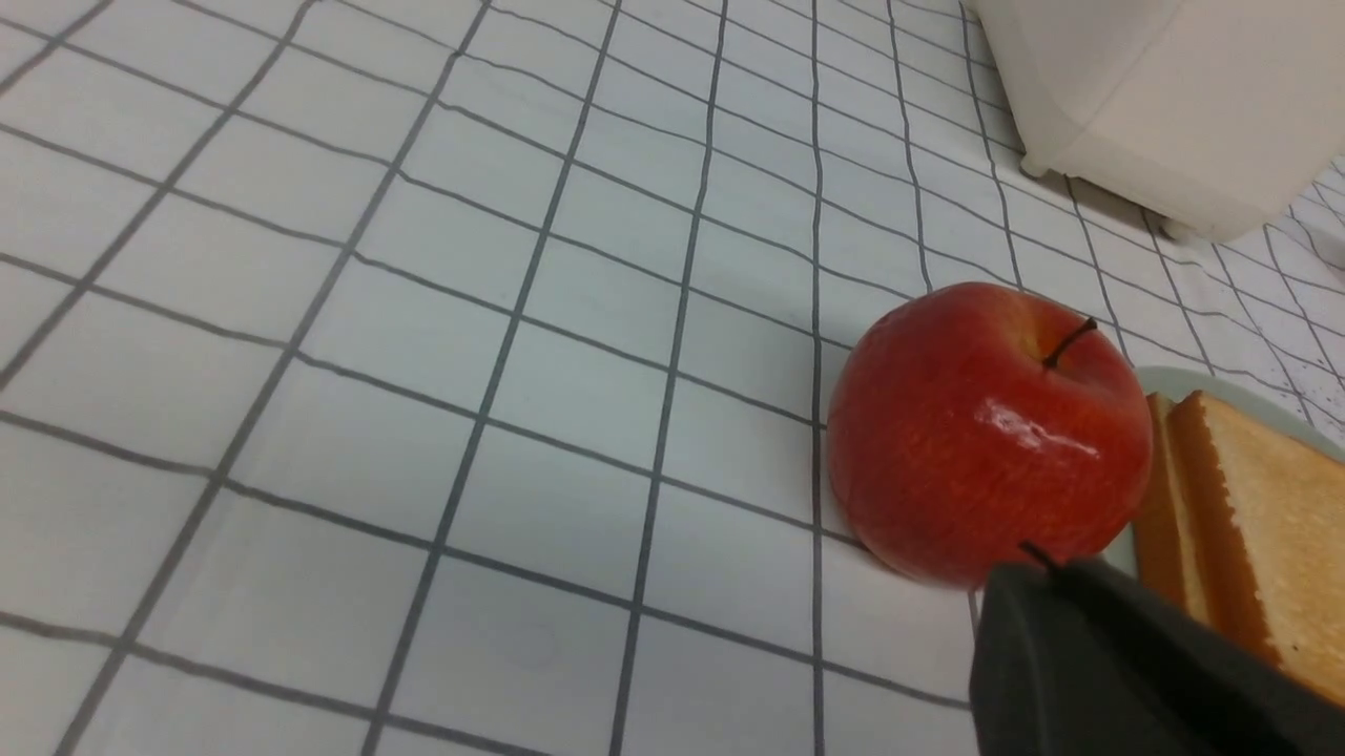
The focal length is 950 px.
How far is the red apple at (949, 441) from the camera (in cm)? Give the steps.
Physical size ≈ 7.9 cm
Endpoints: (829, 477), (1140, 385)
Apparent size = √((1140 − 829)² + (477 − 385)²) = 324 px
Distance from the camera = focal length × physical size ÷ apparent size = 950 × 7.9 ÷ 324 = 23.2 cm
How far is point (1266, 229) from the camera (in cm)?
54.3
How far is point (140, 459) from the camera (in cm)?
19.4
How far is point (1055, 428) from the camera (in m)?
0.215
